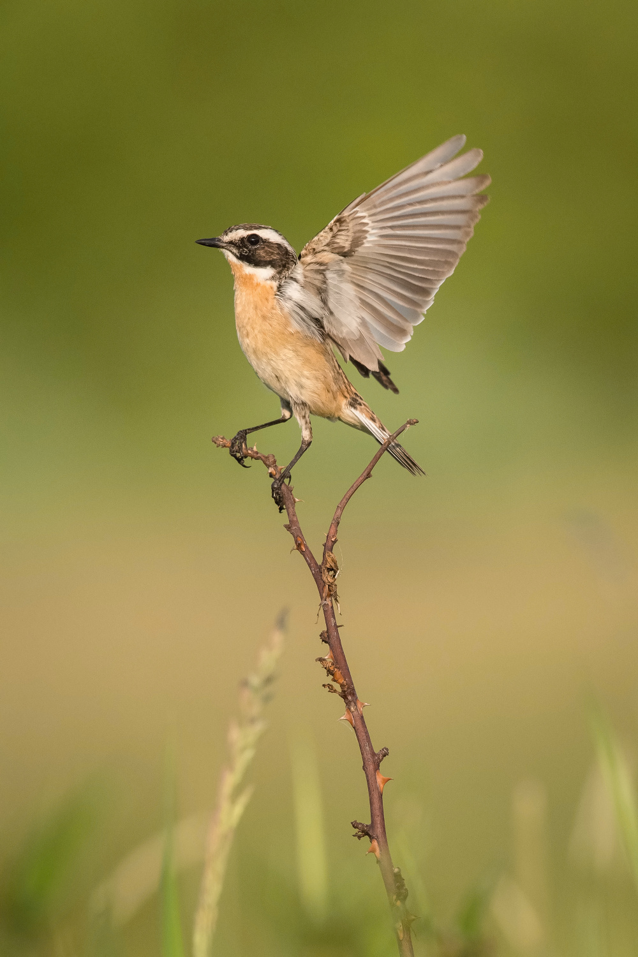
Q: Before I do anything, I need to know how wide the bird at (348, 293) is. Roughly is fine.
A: 8 centimetres.
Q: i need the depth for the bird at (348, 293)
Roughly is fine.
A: 51 centimetres.
